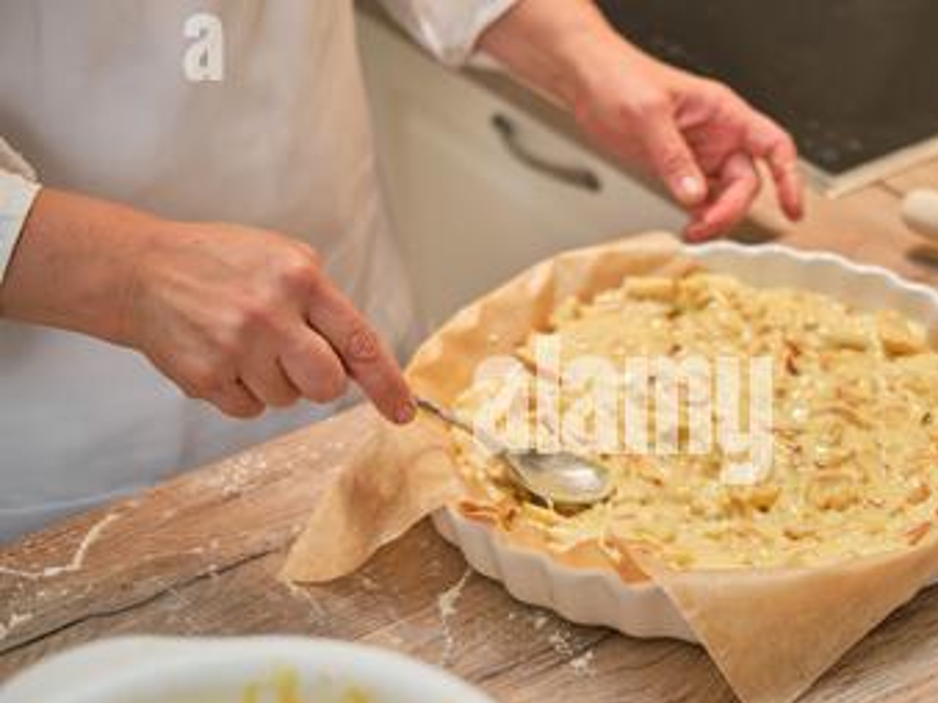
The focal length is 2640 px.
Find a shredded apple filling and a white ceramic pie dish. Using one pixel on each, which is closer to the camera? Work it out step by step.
Shredded apple filling: at (792, 419), depth ≈ 137.4 cm
White ceramic pie dish: at (654, 599), depth ≈ 124.5 cm
Compare the depths: 124.5 < 137.4
Closer to the camera: white ceramic pie dish
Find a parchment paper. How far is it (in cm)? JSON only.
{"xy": [715, 601], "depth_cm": 122.6}
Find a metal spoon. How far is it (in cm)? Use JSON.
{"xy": [538, 466], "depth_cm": 133.8}
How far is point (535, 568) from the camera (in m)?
1.267
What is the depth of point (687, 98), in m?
1.558
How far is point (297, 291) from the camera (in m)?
1.260
